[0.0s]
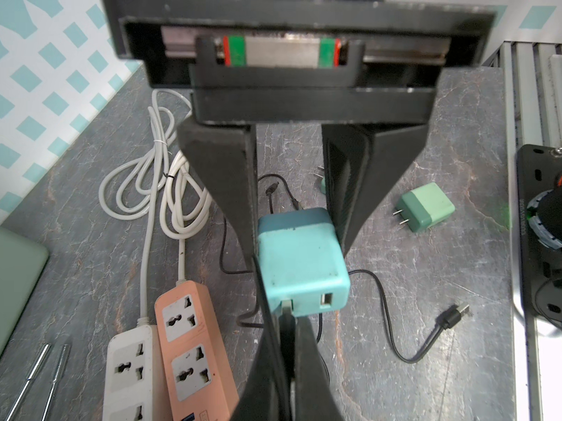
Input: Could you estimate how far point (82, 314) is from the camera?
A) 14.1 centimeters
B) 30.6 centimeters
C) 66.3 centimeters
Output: B) 30.6 centimeters
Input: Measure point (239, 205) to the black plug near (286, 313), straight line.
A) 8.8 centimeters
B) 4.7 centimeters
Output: B) 4.7 centimeters
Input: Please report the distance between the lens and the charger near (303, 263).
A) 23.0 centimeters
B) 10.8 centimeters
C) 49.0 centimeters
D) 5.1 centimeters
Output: B) 10.8 centimeters
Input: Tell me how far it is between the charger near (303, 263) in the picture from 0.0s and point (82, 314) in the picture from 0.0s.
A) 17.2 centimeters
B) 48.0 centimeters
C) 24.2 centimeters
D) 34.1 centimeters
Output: D) 34.1 centimeters
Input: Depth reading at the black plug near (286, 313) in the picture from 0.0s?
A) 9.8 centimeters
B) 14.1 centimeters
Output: A) 9.8 centimeters
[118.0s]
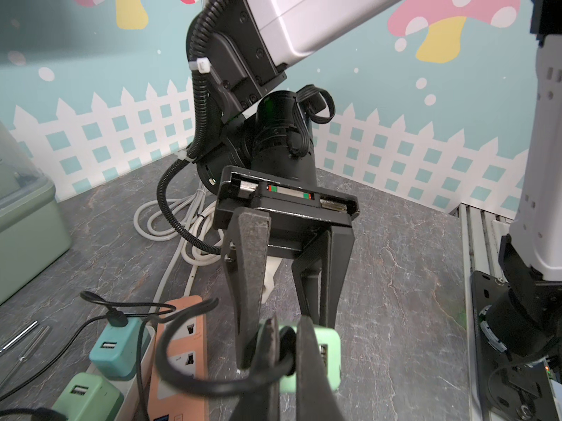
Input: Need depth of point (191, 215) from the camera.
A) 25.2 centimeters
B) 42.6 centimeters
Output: B) 42.6 centimeters
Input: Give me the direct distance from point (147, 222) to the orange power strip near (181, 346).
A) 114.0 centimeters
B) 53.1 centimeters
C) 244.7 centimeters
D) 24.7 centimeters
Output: D) 24.7 centimeters
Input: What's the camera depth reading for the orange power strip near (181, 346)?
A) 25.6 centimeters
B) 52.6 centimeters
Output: A) 25.6 centimeters
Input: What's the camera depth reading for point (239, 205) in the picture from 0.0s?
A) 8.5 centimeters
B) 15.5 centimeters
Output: A) 8.5 centimeters
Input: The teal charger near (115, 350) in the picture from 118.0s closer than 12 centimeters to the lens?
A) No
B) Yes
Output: A) No
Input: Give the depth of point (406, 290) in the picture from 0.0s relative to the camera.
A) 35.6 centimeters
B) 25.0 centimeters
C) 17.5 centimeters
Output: B) 25.0 centimeters
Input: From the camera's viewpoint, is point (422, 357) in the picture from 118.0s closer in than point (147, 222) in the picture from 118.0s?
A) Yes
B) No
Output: A) Yes
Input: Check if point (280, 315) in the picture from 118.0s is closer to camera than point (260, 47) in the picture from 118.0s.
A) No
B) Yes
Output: A) No
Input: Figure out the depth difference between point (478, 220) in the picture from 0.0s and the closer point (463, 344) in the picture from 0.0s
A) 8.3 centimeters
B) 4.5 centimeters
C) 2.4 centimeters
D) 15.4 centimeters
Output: B) 4.5 centimeters
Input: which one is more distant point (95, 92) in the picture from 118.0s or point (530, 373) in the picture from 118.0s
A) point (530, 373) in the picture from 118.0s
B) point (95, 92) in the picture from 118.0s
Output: B) point (95, 92) in the picture from 118.0s
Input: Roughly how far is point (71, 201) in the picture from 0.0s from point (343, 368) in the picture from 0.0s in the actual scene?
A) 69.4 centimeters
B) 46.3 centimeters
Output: B) 46.3 centimeters
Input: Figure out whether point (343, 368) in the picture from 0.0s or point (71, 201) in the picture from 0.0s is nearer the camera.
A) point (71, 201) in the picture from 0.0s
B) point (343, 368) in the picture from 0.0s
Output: B) point (343, 368) in the picture from 0.0s
